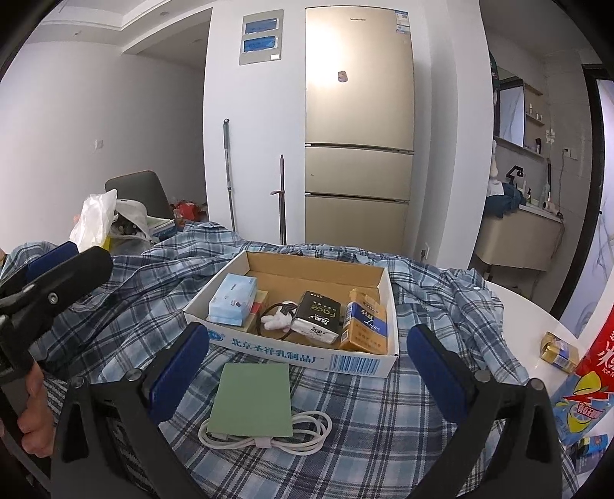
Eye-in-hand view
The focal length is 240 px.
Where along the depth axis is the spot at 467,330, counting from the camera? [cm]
approx. 24.6 cm
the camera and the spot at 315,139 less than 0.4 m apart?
no
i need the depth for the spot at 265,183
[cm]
approx. 167.3 cm
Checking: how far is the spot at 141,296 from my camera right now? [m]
approx. 0.307 m
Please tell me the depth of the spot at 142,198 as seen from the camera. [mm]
approx. 860 mm
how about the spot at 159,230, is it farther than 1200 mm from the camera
no
